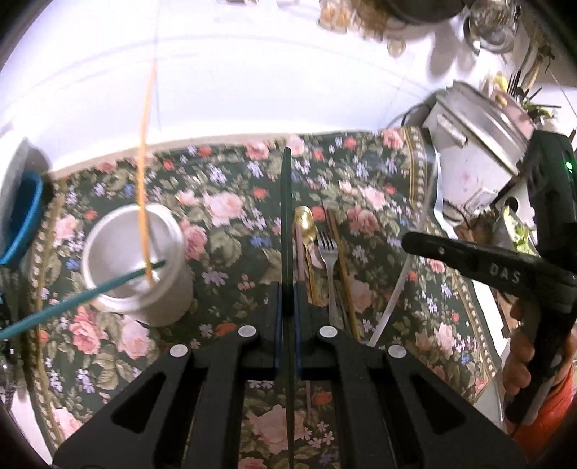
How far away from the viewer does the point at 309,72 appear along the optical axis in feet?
0.933

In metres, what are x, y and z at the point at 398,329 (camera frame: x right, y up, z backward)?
(0.141, -0.124, -0.242)

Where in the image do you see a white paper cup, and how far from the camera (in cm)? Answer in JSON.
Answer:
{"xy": [133, 260], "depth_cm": 16.8}

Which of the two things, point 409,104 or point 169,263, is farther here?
point 409,104

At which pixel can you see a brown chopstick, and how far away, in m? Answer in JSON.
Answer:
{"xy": [341, 261], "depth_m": 0.284}

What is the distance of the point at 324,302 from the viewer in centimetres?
24.9

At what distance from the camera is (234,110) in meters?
0.306

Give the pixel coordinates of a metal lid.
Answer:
[488,123]

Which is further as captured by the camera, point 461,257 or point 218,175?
point 218,175

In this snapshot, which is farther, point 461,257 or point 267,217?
point 267,217

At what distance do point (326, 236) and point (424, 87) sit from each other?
428 mm

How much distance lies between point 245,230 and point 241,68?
0.769ft

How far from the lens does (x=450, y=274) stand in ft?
1.064

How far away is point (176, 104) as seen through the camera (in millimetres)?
255

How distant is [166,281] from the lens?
132mm

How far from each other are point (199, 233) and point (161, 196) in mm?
89

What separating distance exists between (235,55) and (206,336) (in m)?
0.351

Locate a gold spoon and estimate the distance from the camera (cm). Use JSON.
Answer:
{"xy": [307, 231], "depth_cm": 28.9}

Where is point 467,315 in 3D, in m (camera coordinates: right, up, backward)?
(0.321, -0.150, -0.282)

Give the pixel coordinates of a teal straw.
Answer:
[73,300]

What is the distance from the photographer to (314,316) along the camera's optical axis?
0.090 meters

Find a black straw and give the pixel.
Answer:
[287,217]

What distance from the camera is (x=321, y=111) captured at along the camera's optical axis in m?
0.360
